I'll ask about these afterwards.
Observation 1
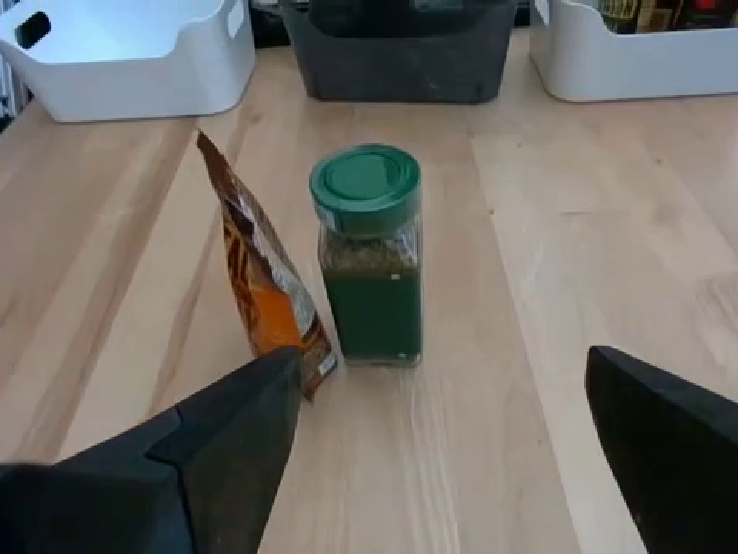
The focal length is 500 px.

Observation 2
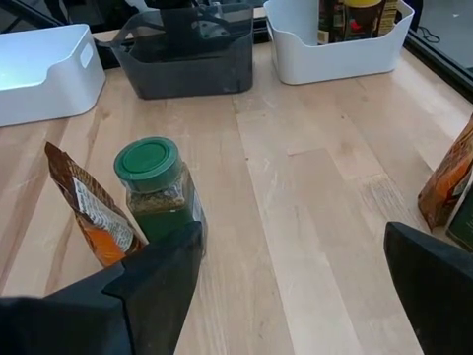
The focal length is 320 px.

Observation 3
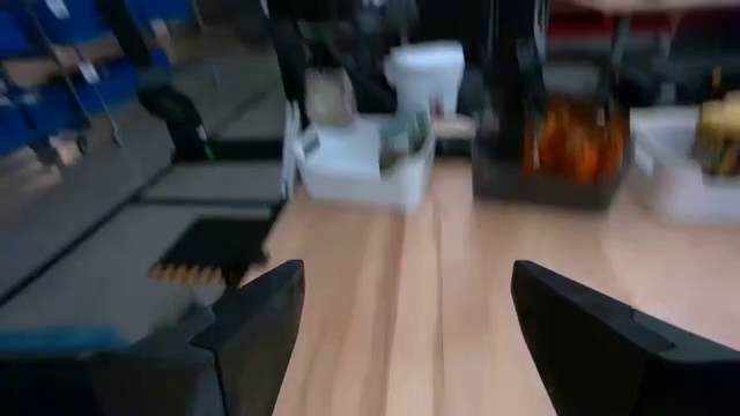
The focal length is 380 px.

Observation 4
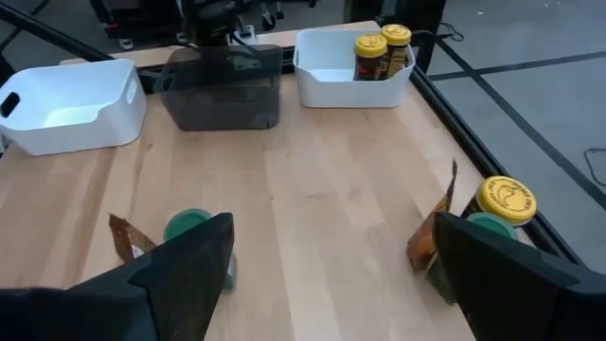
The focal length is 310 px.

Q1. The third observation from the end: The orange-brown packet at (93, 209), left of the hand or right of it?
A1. My answer: left.

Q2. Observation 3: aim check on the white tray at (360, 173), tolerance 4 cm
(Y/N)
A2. N

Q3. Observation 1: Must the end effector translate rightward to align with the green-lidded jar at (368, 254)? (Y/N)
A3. N

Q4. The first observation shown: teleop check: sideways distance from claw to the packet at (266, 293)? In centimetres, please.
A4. Looks like 6.1 cm left.

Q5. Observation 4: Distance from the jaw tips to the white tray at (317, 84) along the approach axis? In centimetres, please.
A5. Roughly 43.3 cm.

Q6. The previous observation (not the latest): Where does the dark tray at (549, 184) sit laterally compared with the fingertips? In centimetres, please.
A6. Approximately 21.8 cm right.

